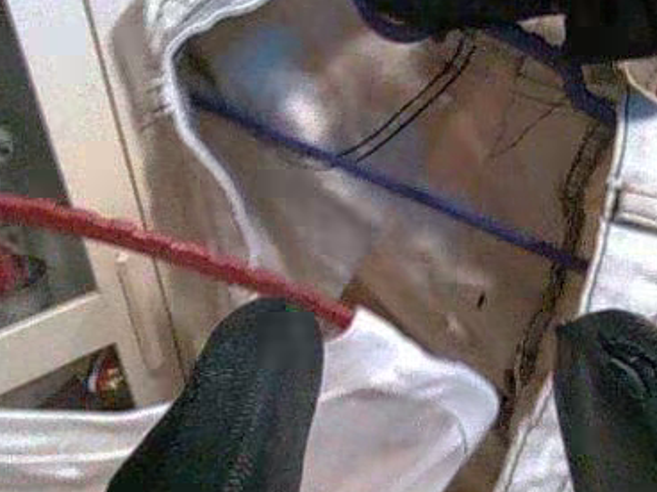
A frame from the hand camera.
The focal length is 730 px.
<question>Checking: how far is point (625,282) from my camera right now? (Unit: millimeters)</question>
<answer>236</answer>
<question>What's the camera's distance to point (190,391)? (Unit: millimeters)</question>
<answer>76</answer>
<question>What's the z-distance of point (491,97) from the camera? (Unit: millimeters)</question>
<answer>291</answer>
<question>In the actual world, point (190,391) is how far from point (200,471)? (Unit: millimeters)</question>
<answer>12</answer>
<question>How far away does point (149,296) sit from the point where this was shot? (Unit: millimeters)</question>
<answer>790</answer>
